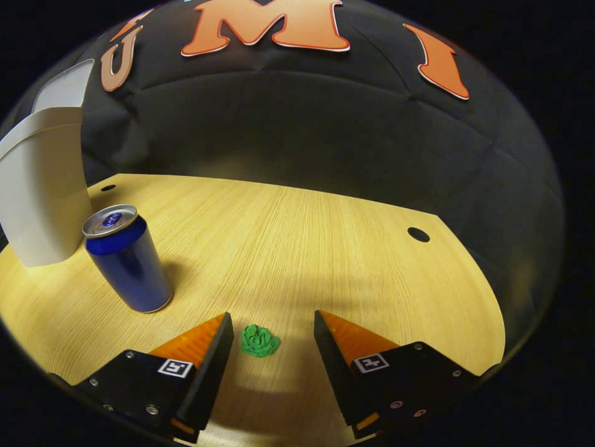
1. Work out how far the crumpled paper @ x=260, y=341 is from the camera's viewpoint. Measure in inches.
4.9
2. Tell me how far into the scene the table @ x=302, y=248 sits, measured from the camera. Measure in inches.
9.7
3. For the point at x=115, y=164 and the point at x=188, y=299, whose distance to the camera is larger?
point at x=115, y=164
